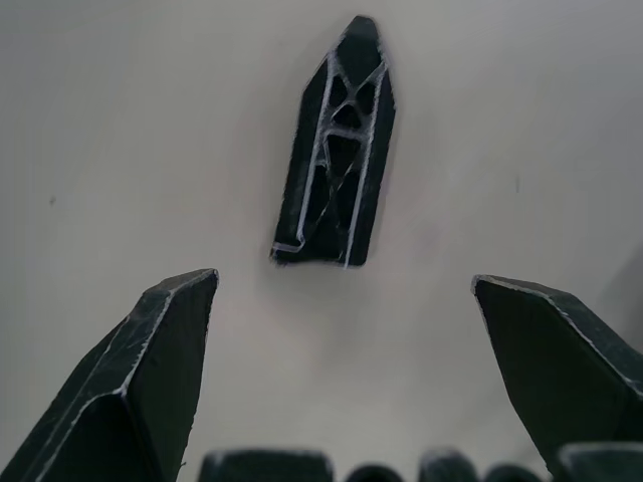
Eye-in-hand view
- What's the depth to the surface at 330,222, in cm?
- 11.3 centimeters.
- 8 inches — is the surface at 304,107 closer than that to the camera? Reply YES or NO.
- YES.
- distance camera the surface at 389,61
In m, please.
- 0.123 meters.
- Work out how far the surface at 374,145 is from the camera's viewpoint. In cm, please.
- 11.1 centimeters.
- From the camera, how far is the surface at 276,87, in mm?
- 127 millimeters.
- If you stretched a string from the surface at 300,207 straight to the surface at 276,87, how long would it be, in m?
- 0.044 meters.
